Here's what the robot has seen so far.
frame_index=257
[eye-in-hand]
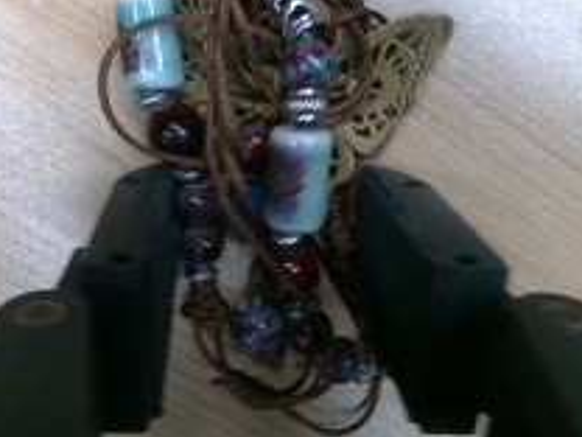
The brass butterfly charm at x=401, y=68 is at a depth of 10 cm.
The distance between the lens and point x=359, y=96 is 10 cm.
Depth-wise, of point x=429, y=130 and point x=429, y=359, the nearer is point x=429, y=359.
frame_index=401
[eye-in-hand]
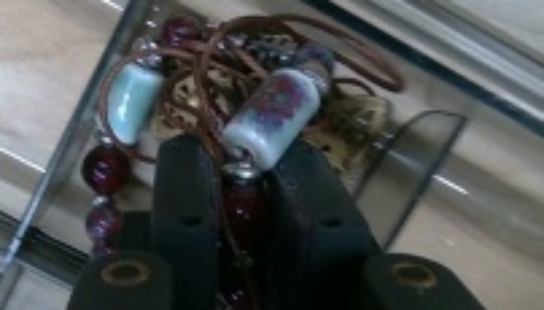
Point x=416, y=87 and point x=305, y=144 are 4 cm apart.
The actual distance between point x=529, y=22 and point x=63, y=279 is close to 11 cm.
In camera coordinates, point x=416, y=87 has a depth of 13 cm.
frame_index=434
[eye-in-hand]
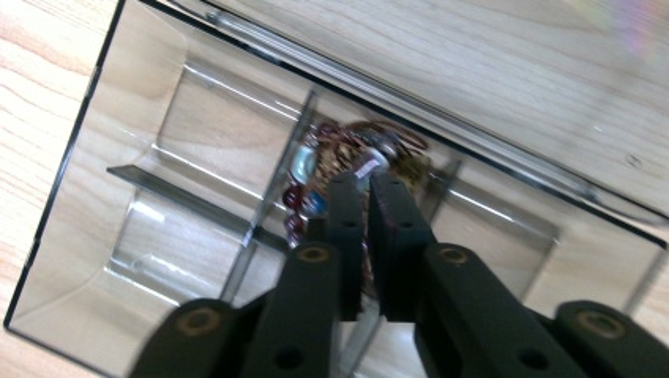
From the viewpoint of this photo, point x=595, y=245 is 15 cm away.
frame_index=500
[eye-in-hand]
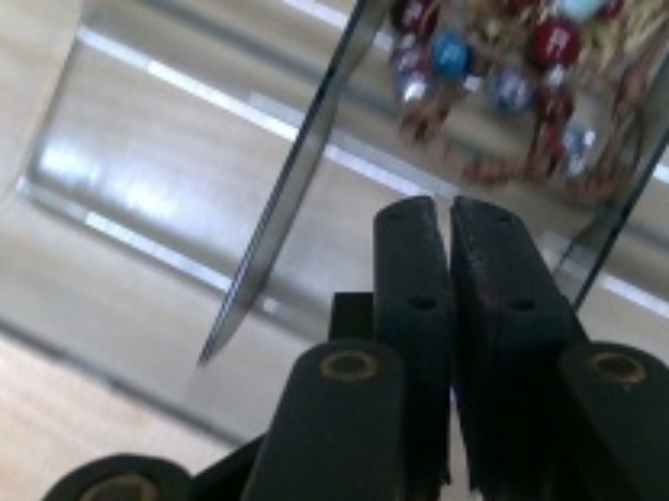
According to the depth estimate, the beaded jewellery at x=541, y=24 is 13 cm from the camera.
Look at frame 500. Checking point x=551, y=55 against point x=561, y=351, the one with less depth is point x=561, y=351.
